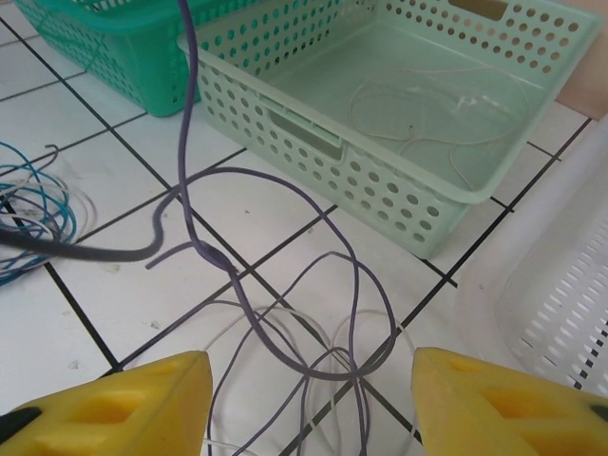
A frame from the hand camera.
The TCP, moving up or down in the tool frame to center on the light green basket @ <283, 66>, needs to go 5.3 centimetres up.
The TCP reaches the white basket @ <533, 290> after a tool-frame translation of 16.2 centimetres to the right, 8.4 centimetres down and 15.3 centimetres forward.
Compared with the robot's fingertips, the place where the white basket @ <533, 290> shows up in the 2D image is higher.
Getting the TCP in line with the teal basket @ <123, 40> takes 12.9 centimetres to the left and 7.6 centimetres up.
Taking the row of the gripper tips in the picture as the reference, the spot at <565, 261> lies above it.
